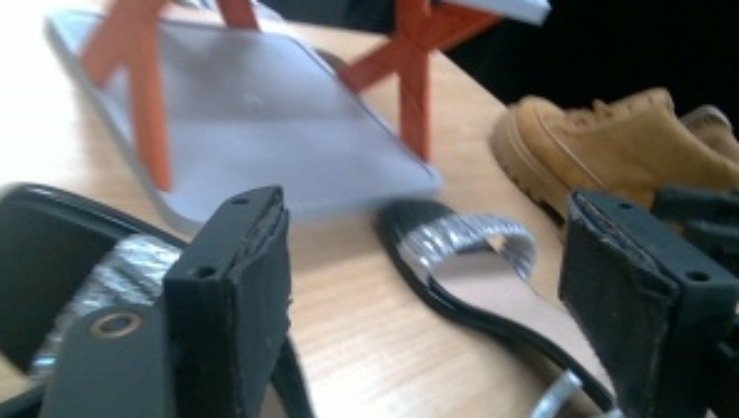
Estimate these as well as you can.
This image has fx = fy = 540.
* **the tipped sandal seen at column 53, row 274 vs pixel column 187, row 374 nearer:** pixel column 187, row 374
